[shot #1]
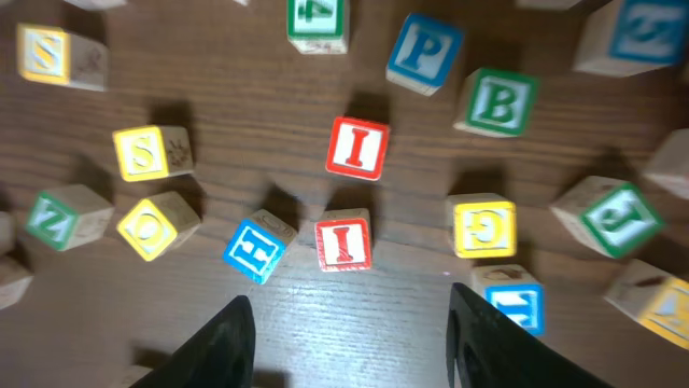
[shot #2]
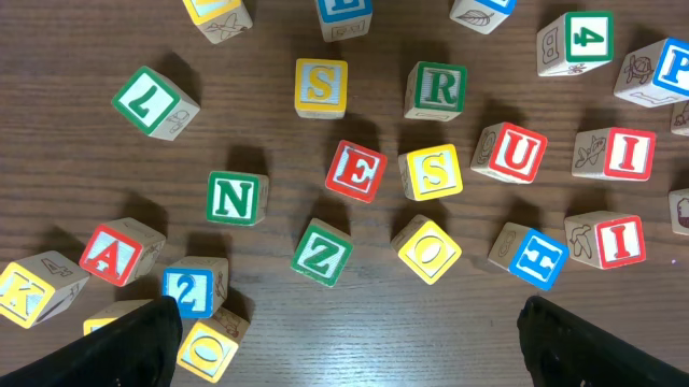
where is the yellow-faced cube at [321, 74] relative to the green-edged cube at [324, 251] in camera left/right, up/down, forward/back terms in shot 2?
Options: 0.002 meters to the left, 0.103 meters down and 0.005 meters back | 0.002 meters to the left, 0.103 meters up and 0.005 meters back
0.002 meters to the left, 0.103 meters up and 0.005 meters back
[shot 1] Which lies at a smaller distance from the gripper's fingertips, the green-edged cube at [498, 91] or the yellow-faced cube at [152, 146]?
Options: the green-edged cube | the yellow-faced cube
the green-edged cube
